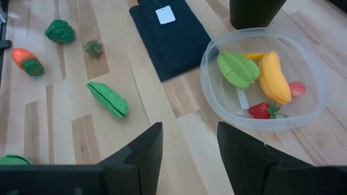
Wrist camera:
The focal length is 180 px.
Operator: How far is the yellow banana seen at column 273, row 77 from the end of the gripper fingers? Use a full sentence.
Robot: The gap between the jaw tips and the yellow banana seen at column 273, row 77 is about 0.227 metres.
